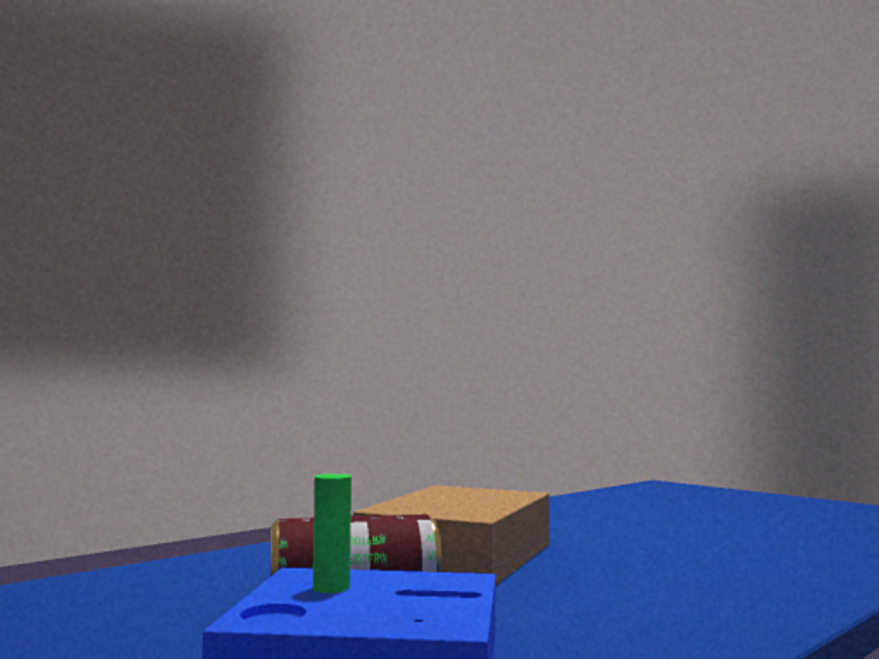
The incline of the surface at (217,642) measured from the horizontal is 90 degrees.
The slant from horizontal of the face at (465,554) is 90 degrees.
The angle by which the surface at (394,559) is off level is 76 degrees.
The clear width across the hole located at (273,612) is 1.4 inches.
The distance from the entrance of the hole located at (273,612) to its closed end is 0.2 inches.
